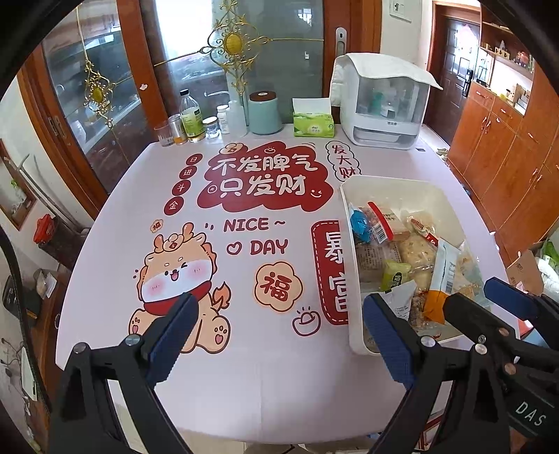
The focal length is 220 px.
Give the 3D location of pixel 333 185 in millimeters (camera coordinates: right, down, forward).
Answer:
(131, -121, 491)

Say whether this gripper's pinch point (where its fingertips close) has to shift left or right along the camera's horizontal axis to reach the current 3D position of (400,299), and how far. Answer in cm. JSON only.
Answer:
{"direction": "right", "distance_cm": 16.9}

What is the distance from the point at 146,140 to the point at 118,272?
1823mm

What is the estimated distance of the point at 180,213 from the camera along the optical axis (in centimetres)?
46.7

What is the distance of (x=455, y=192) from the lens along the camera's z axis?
467 mm

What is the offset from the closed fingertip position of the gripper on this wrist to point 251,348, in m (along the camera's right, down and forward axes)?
(-0.040, 0.135, 0.163)

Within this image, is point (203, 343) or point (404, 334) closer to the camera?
point (404, 334)

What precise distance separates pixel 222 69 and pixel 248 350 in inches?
31.42

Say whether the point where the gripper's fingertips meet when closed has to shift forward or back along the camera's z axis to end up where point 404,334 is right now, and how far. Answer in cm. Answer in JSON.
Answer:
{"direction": "back", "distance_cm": 5.9}

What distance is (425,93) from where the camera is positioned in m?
0.410

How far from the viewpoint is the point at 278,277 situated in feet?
1.190

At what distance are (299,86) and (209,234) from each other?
23.50 inches

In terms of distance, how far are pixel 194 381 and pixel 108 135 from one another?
173.4 cm

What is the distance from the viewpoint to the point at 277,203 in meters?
0.464

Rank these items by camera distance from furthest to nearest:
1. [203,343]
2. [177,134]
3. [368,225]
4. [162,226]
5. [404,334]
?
[177,134], [162,226], [368,225], [203,343], [404,334]

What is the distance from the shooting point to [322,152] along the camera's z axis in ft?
1.897

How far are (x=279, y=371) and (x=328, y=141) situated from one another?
621 mm

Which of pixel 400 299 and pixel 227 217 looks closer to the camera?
pixel 400 299

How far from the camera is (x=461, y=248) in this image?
0.273 metres

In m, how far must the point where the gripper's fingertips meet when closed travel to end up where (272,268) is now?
0.244

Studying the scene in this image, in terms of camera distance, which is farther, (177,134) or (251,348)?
(177,134)

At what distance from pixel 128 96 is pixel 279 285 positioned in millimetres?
2071

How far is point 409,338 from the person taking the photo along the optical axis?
69 mm

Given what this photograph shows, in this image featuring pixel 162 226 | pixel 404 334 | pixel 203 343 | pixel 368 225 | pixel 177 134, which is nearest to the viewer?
pixel 404 334

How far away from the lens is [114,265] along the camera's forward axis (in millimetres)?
391

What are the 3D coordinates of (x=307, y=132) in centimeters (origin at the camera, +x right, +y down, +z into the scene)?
(9.4, -32.8, 61.5)

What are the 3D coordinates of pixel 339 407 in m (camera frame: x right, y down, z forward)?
(0.090, 0.248, 0.229)
